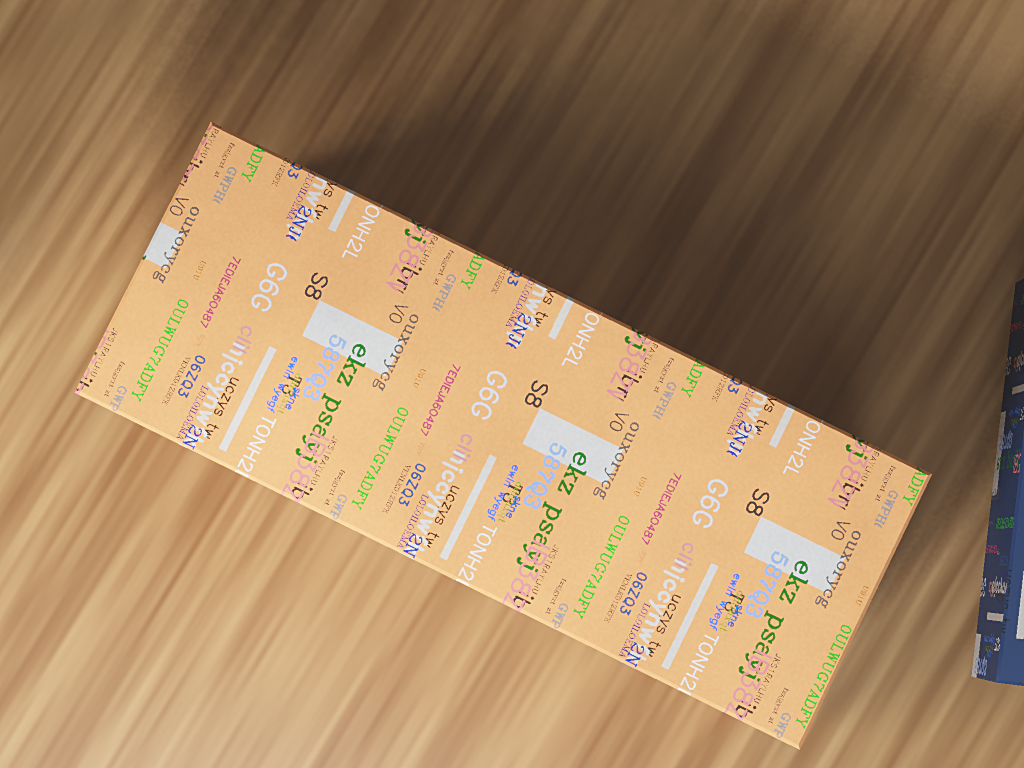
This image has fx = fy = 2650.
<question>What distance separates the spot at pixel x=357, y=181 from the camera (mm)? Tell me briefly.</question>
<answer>The depth of the spot at pixel x=357, y=181 is 677mm.</answer>
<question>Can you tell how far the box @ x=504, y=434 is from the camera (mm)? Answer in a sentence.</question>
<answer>From the look of it, the box @ x=504, y=434 is 575mm from the camera.</answer>
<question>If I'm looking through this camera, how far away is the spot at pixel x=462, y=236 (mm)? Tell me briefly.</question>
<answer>The spot at pixel x=462, y=236 sits 676mm from the camera.</answer>
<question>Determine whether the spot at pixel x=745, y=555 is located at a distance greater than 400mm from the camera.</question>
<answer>yes</answer>
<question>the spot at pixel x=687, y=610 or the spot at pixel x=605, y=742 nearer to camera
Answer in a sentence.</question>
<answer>Looking at the spot at pixel x=687, y=610 and the spot at pixel x=605, y=742, what sits nearer the lens is the spot at pixel x=687, y=610.</answer>
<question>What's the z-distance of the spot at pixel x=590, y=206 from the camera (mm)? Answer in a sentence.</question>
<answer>The camera sees the spot at pixel x=590, y=206 at a depth of 677mm.</answer>
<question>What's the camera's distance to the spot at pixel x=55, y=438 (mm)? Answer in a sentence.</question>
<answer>Looking through the camera, the spot at pixel x=55, y=438 is about 673mm away.</answer>
